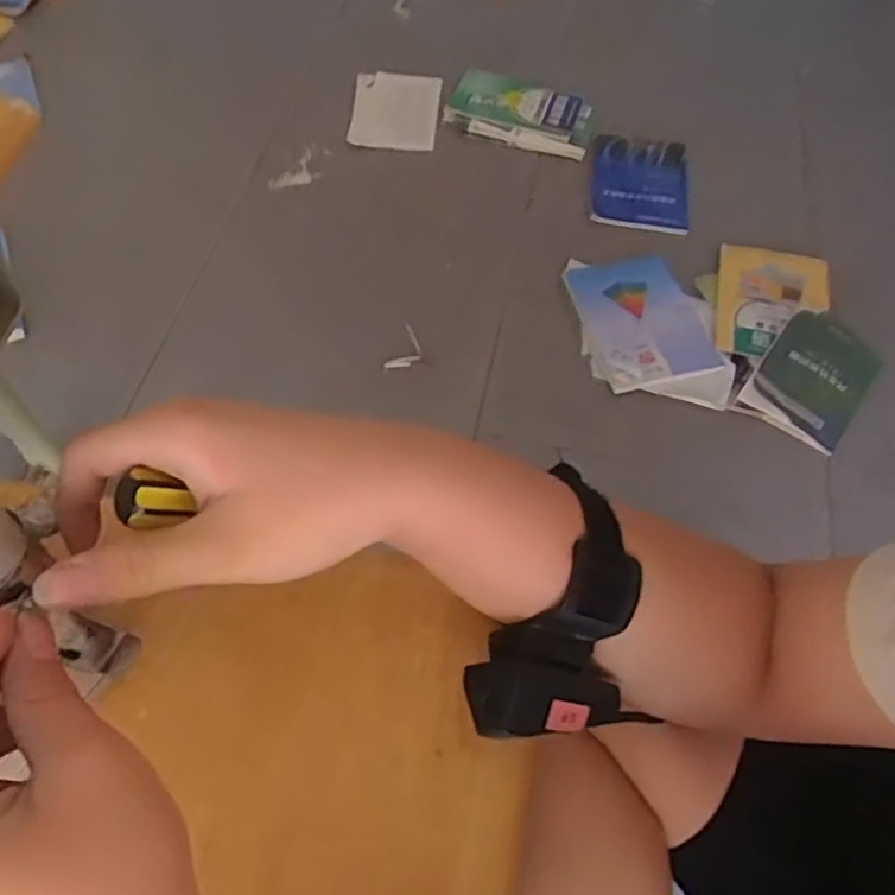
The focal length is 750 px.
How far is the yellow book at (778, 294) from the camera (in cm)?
139.1
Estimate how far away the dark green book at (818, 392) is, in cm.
129.1
